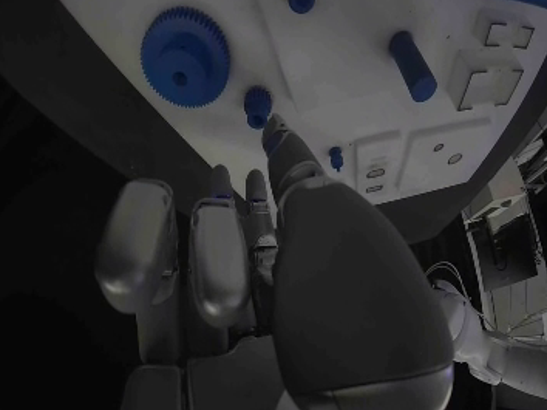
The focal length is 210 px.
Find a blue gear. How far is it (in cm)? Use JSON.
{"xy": [183, 54], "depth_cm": 10.1}
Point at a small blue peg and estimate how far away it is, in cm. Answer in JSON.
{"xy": [257, 104], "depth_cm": 14.6}
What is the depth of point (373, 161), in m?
0.234
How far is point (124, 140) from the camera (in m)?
0.171
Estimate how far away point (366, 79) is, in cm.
13.7
